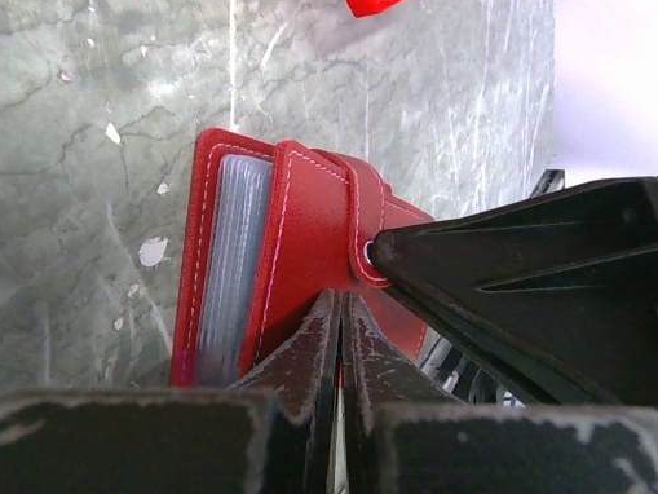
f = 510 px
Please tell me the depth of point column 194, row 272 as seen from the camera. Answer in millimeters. 131
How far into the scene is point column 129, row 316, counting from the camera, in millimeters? 120
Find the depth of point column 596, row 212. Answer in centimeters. 14.2
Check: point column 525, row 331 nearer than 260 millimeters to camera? Yes
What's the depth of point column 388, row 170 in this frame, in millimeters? 221
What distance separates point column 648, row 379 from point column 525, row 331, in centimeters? 3.0
